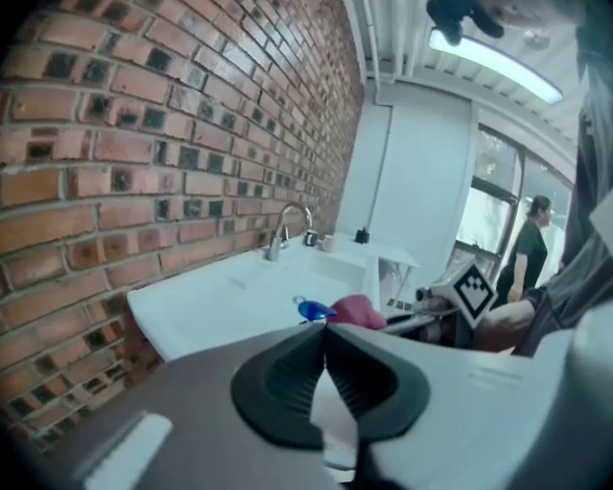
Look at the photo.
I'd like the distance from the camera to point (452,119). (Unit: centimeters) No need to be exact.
About 119 cm.

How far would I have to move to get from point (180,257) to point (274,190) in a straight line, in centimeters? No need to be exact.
About 44 cm.

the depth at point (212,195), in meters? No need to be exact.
About 0.41 m.

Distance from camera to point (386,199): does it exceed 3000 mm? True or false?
False.

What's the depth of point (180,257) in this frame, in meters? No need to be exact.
About 0.37 m.

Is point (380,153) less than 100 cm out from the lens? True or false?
False.

